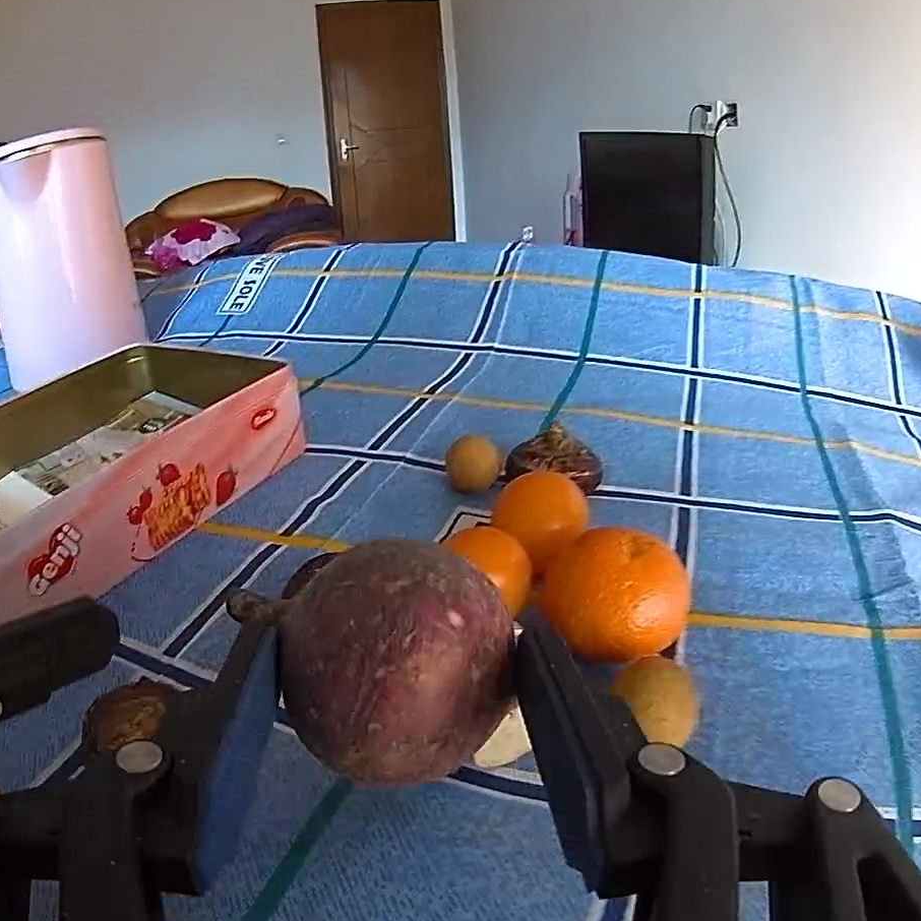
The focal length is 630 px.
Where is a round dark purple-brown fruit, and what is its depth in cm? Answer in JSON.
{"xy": [395, 639], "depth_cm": 10.2}
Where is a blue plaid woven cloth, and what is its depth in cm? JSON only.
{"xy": [780, 475], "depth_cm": 26.7}
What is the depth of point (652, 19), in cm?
153.2
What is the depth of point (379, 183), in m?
4.17
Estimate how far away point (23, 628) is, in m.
0.11
